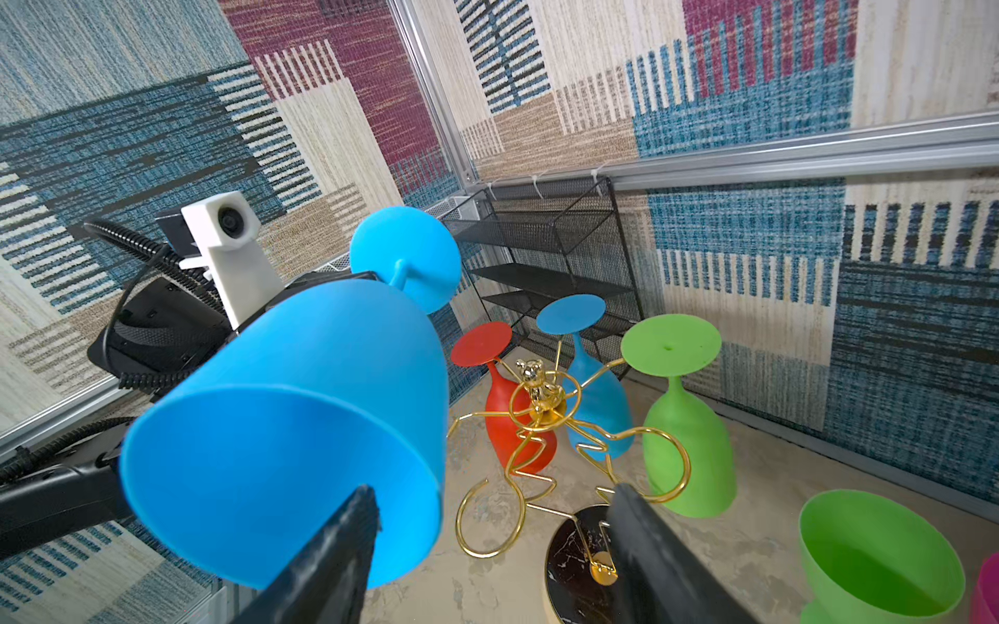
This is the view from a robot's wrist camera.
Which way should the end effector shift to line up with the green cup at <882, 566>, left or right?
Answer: right
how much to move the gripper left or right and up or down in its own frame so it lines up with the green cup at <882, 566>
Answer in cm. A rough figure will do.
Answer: 32 centimeters right, then 22 centimeters down
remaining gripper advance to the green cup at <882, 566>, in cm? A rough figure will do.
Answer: approximately 10 centimeters
